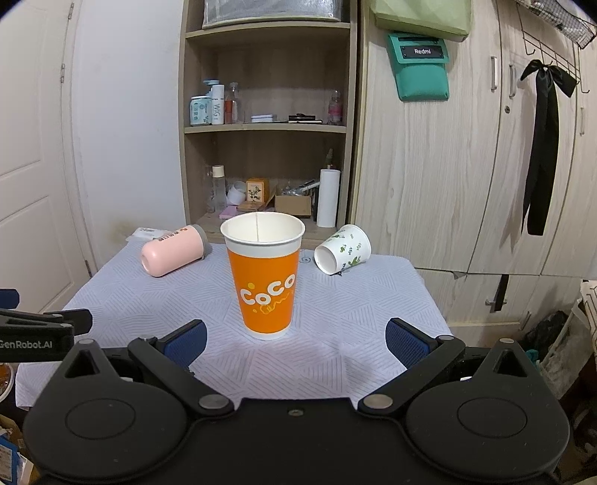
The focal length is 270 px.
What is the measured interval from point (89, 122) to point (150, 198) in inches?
21.96

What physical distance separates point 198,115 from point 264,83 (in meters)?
0.315

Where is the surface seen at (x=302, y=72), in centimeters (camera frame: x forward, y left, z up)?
(81.0, -2.9, 64.8)

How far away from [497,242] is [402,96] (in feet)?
1.668

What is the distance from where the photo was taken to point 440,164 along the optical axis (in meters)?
0.602

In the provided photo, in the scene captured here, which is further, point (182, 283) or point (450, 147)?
point (450, 147)

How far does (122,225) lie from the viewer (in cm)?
125.0

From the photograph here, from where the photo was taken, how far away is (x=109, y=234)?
4.202 feet

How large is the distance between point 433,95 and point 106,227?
5.103 ft

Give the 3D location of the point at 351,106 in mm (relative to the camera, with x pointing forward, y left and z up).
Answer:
(623, -146, 388)

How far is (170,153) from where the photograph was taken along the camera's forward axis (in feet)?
3.494

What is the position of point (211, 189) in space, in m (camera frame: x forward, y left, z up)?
(0.924, 0.290, 0.241)

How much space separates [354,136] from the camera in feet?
2.227

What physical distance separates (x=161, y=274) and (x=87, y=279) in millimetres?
1309

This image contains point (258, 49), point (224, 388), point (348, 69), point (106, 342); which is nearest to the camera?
point (224, 388)

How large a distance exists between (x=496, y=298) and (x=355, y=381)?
0.805 meters

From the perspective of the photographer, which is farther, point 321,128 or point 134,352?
point 321,128

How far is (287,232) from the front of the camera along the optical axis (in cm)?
31.0

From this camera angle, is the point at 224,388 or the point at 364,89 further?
the point at 364,89

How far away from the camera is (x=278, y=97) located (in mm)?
863

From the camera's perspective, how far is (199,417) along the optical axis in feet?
0.171

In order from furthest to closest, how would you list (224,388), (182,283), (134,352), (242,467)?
1. (182,283)
2. (224,388)
3. (134,352)
4. (242,467)

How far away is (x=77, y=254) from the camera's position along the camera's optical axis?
1.178 meters
